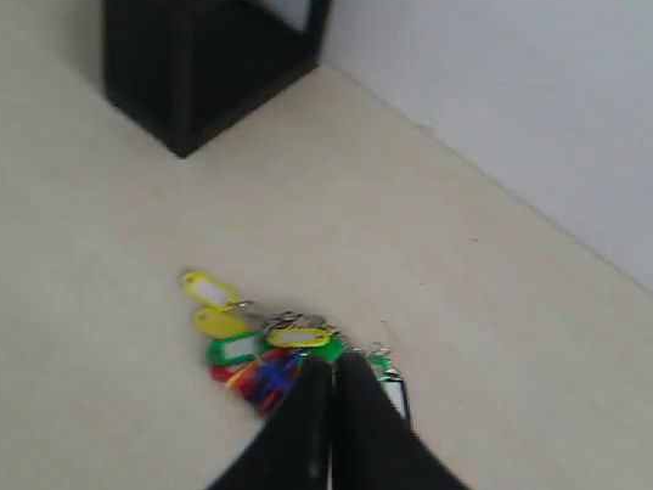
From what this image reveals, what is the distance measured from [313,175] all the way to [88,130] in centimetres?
21.6

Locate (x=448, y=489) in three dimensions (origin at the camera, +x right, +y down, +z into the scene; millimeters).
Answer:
(15, 29, 73)

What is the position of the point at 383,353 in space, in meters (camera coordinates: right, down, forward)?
(0.048, 0.091, 0.503)

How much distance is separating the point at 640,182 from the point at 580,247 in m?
0.102

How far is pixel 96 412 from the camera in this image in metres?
0.429

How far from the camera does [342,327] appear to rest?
509 millimetres

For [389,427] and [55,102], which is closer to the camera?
[389,427]

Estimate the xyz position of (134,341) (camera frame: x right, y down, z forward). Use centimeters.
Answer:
(-14.6, 7.3, 46.4)

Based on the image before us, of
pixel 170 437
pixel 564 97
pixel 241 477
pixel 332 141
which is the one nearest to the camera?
pixel 241 477

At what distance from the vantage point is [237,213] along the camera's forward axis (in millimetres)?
555

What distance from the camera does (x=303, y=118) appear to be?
64.9cm

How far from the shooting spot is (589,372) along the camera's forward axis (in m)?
0.535

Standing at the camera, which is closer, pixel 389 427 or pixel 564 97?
pixel 389 427

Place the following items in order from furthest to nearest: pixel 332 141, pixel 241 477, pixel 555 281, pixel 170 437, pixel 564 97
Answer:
pixel 332 141 > pixel 555 281 > pixel 564 97 > pixel 170 437 > pixel 241 477

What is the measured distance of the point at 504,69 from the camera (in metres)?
0.567

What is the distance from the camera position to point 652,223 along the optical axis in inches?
21.98

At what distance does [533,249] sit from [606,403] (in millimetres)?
162

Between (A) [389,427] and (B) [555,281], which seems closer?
(A) [389,427]

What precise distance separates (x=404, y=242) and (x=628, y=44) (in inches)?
9.89

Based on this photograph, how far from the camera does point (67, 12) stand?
66.2cm

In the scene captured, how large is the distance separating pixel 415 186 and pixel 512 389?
22.7 centimetres

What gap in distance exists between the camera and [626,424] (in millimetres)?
512

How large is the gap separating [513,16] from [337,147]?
211 mm
